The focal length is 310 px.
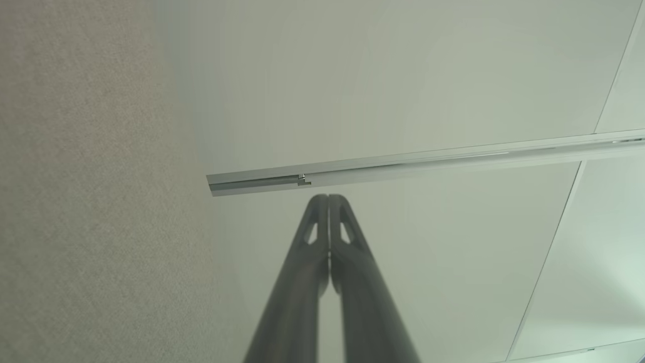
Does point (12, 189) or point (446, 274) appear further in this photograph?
point (446, 274)

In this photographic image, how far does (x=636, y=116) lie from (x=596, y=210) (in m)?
0.309

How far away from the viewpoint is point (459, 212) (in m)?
0.886

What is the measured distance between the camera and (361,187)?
823mm

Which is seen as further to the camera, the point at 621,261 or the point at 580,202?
the point at 621,261

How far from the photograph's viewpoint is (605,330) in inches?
50.50

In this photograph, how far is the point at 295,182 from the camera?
0.806 m

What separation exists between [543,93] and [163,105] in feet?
2.703

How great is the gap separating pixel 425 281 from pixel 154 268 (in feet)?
3.079

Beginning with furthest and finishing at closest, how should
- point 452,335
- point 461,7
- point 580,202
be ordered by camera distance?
point 452,335
point 580,202
point 461,7

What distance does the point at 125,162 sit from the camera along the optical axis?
244 millimetres

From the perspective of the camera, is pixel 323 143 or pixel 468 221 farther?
pixel 468 221

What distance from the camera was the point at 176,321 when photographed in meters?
0.295

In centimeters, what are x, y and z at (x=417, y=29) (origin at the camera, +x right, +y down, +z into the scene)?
(20.0, -31.9, 62.3)

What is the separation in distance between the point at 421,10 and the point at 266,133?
0.420 meters

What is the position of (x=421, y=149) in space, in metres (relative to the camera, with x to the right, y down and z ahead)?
(0.257, -0.084, 0.774)

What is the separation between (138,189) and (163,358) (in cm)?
14.9

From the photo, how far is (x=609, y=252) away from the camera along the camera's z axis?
1.017 meters

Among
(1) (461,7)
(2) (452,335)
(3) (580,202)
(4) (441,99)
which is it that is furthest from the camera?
(2) (452,335)

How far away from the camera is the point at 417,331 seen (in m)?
1.150

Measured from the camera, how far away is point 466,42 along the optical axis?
0.643 meters

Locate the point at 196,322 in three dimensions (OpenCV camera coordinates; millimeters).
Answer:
(-138, 155, 339)

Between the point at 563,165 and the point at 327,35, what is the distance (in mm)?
753
